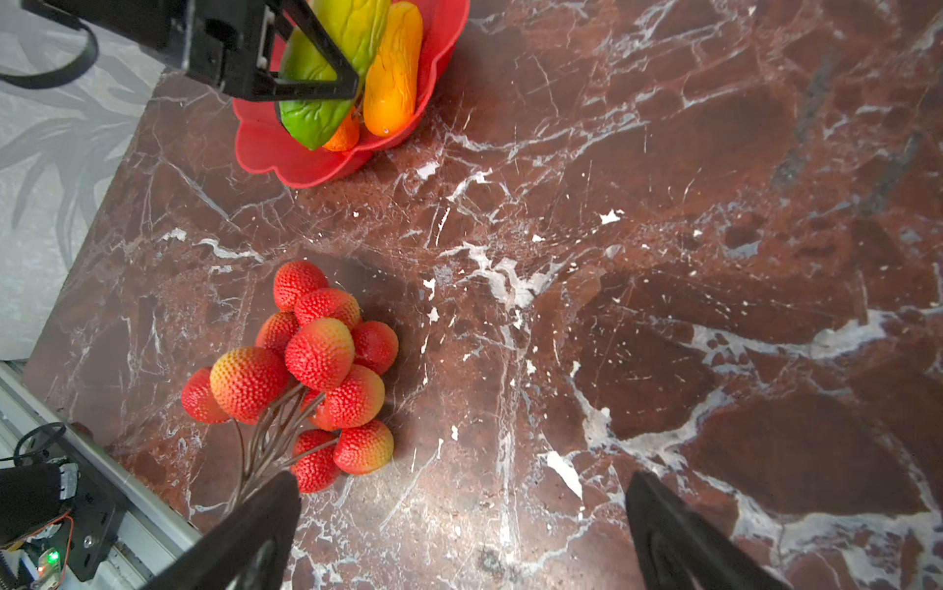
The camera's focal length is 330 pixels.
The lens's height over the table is 9.1 inches.
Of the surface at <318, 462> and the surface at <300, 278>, the surface at <300, 278> is higher.
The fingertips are 5.2 inches off the table.
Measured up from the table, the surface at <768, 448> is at 0.0 inches.
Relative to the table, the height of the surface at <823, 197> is 0.0 inches.
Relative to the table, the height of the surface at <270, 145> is 1.4 inches.
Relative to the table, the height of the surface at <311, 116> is 3.4 inches.
